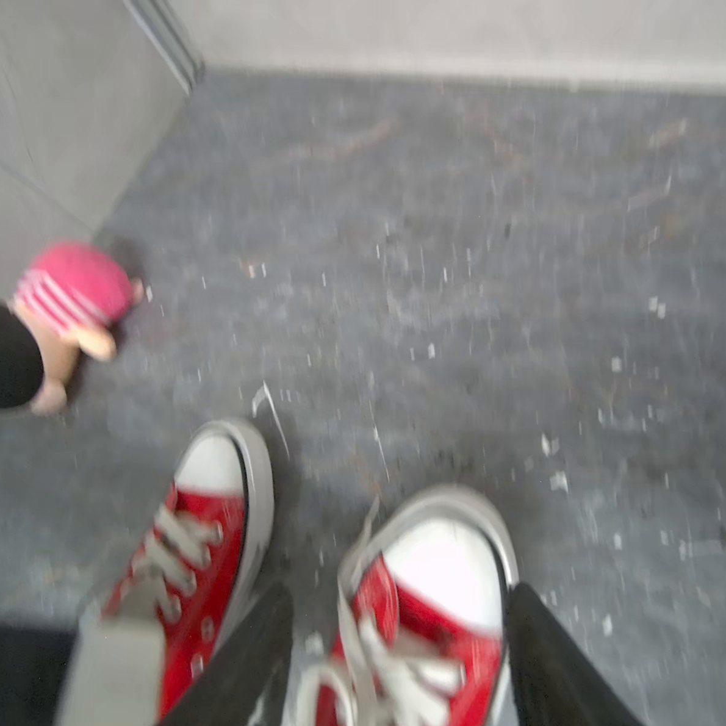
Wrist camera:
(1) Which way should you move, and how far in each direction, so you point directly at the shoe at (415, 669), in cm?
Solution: 0.5 cm to the right, 13.7 cm down
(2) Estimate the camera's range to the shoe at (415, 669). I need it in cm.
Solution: 21.1 cm
